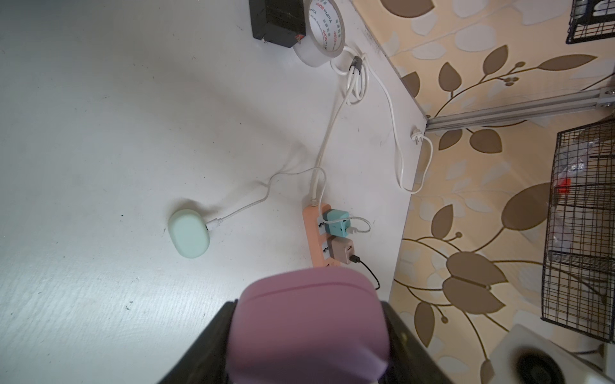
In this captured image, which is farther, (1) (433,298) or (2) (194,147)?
(1) (433,298)

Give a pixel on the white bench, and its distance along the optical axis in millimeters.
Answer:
[100, 167], 229 millimeters

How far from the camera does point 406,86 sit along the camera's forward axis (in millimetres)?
676

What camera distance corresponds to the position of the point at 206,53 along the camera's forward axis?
0.29 metres

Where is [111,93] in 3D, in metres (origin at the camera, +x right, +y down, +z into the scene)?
(-0.211, -0.099, 0.232)

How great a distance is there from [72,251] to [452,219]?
827 millimetres

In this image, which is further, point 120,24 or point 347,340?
point 120,24

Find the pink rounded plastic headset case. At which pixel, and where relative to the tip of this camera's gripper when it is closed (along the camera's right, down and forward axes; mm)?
(309, 332), offset (1, -9, -27)

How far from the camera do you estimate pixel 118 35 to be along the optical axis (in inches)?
9.18

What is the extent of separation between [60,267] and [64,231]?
0.03 metres

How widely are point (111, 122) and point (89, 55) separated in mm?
63

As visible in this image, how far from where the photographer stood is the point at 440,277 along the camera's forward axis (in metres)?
0.64

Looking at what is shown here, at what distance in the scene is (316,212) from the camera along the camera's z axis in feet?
1.29

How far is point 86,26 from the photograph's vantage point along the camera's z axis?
0.22 meters

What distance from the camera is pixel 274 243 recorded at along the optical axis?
0.37 m

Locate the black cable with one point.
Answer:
(369,271)

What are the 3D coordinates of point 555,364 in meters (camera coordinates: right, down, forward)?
(0.139, 0.090, 0.119)

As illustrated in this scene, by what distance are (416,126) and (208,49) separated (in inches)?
24.82

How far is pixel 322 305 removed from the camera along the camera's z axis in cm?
7.2

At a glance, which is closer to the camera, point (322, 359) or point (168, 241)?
point (322, 359)
